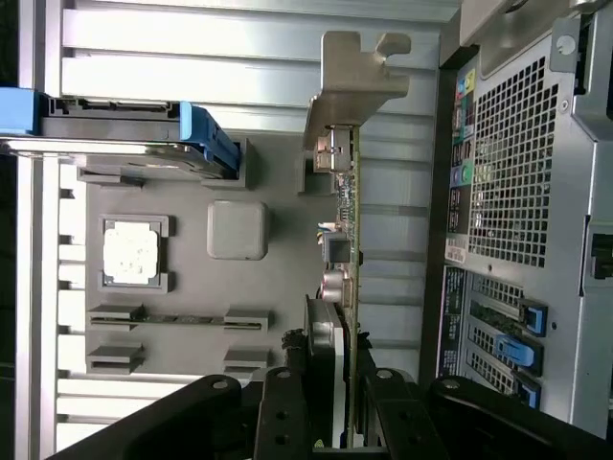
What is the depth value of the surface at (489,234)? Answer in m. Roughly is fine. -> 0.25 metres
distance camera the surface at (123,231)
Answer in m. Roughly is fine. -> 0.30 metres
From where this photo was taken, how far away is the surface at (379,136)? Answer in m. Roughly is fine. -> 0.32 metres
